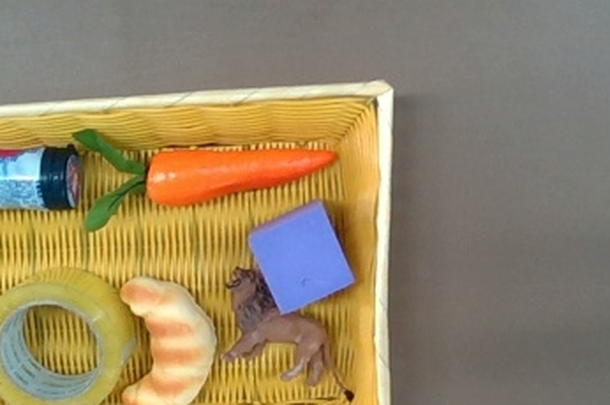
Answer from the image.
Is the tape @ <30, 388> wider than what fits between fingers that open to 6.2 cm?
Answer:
yes
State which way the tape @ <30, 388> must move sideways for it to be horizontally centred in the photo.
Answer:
right
